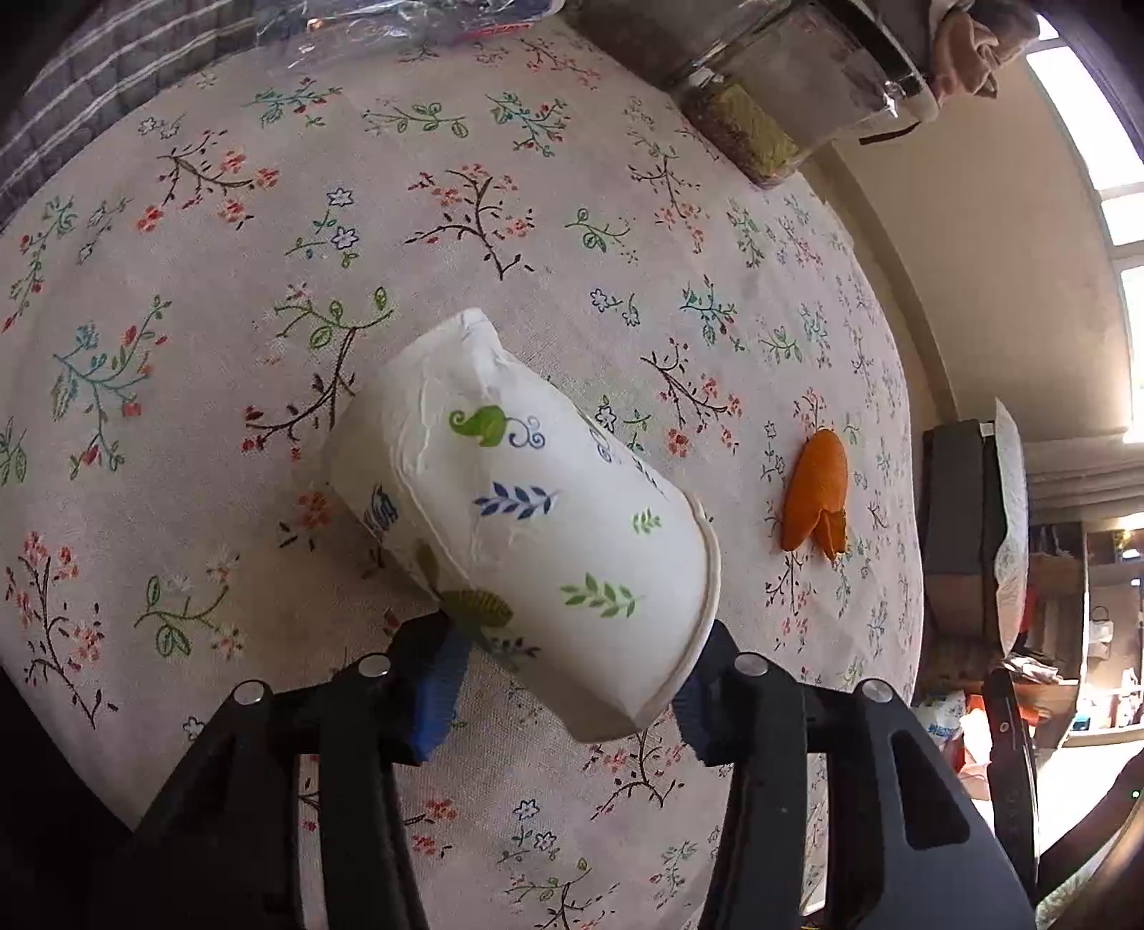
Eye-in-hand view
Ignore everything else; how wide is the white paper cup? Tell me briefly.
A grasp on the white paper cup requires a jaw opening of about 47 mm.
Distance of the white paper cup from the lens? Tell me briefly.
From where the picture was taken, the white paper cup is about 74 mm away.
